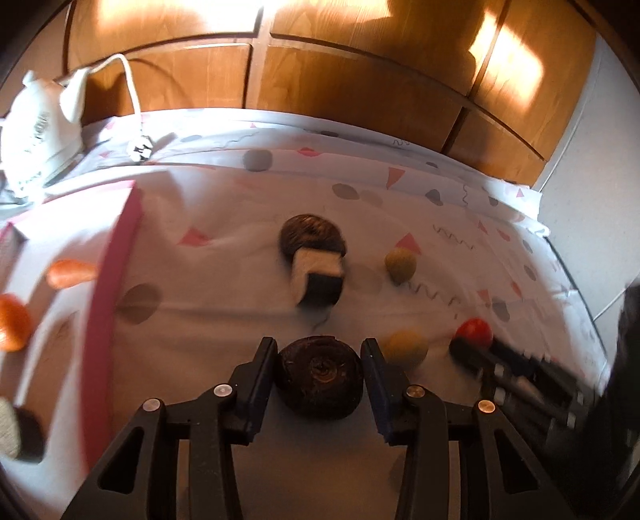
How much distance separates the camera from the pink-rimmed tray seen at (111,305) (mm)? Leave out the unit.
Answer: 106
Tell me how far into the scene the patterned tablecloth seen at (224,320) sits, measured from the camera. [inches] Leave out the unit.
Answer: 5.2
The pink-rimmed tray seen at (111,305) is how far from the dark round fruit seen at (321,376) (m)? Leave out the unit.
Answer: 0.126
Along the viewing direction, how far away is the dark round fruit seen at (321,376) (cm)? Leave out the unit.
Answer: 9.9
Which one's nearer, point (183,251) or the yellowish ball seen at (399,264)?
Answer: point (183,251)
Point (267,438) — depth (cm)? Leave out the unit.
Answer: 9.9
